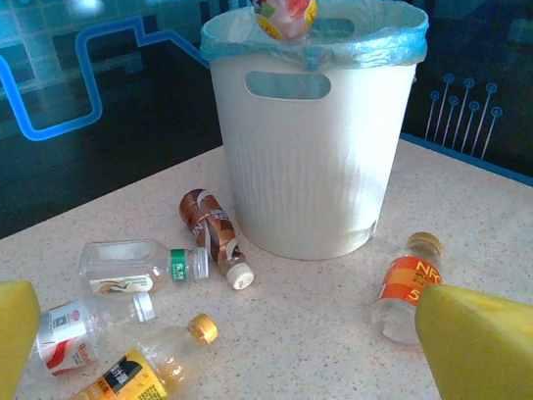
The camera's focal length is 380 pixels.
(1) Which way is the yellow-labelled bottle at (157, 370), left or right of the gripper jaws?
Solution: Going by the photo, left.
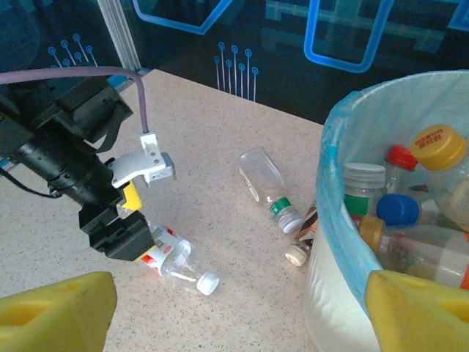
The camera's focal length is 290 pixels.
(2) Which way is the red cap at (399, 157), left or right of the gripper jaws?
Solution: Going by the photo, right.
